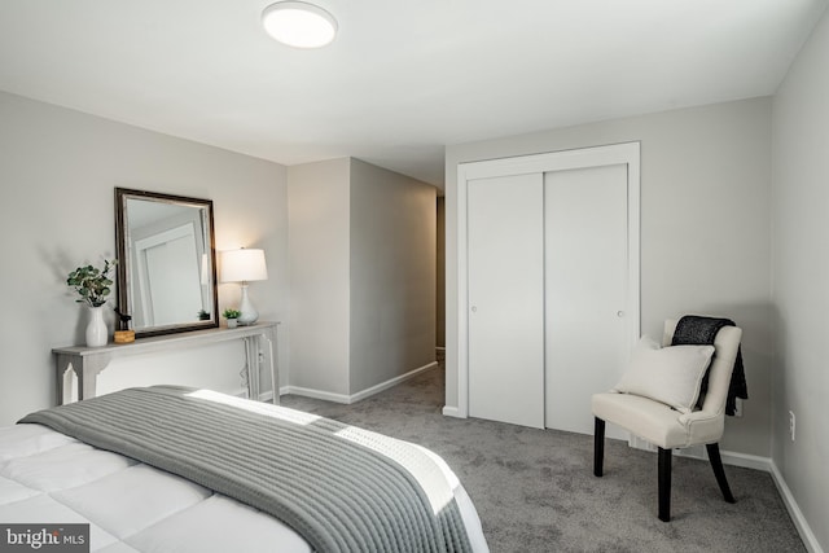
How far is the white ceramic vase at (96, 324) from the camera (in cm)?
300.4
